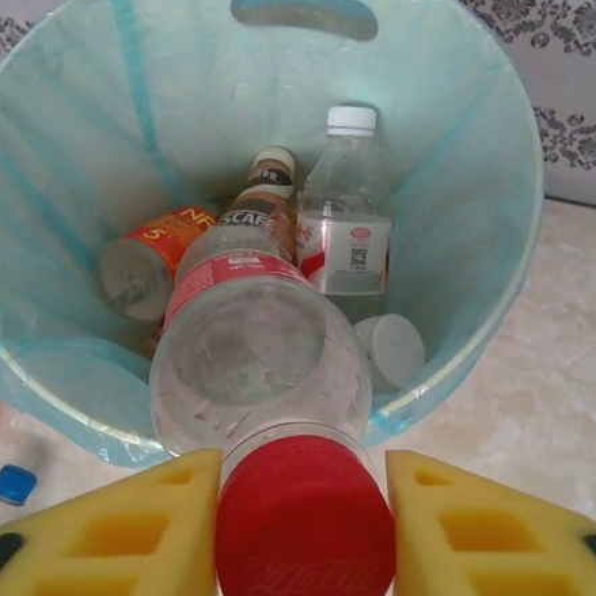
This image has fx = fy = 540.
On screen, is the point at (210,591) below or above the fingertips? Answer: Below.
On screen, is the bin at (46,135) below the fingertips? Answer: No.
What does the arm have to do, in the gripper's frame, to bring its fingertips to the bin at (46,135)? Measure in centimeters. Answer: Left by 13.8 centimeters, then up by 1.6 centimeters, then forward by 22.2 centimeters.
